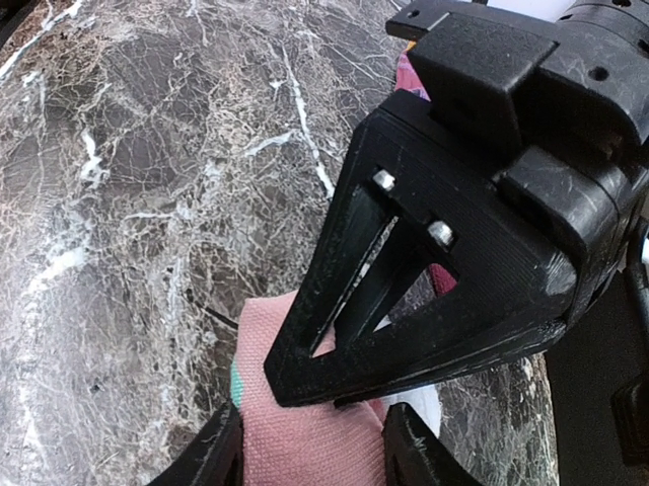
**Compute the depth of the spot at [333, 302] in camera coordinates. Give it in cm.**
9.4 centimetres

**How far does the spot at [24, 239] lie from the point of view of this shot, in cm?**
9.8 centimetres

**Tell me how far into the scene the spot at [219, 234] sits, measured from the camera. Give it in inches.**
5.4 inches

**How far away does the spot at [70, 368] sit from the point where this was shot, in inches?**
3.5 inches

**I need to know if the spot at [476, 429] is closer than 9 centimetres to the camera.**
no

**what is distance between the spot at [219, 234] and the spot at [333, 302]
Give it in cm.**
6.4 centimetres

